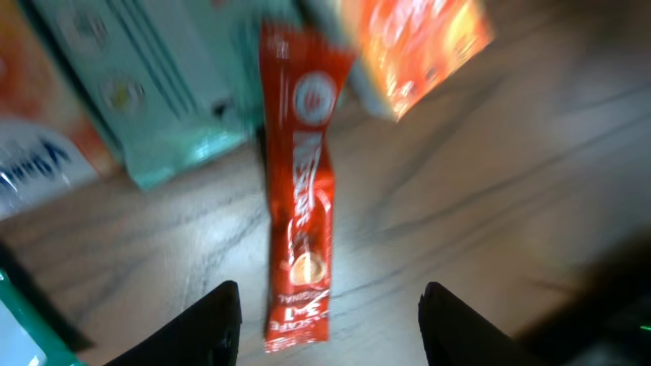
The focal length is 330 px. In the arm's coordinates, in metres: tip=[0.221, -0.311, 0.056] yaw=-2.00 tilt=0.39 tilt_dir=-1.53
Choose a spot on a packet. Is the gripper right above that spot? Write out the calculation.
Packet: pixel (306, 66)
Where the gripper would land: (282, 226)
Gap right in the image ≈ 0.006 m
Gap up in the image ≈ 0.066 m
Image right, in the arm's axes = (cos(yaw), sin(yaw)) = (cos(-2.00), sin(-2.00)) = (-0.416, -0.909)
Image up, in the arm's axes = (-sin(yaw), cos(yaw)) = (0.909, -0.416)
Move = gap right × image right + gap up × image up = 0.006 × (-0.416, -0.909) + 0.066 × (0.909, -0.416) = (0.057, -0.033) m
Target = tip + move = (0.221, -0.311) + (0.057, -0.033) = (0.278, -0.344) m
Distance to move = √(0.057² + (-0.033)²) = 0.066 m
Lined up (within 0.02 m)? 0.066 ≥ 0.02, so no
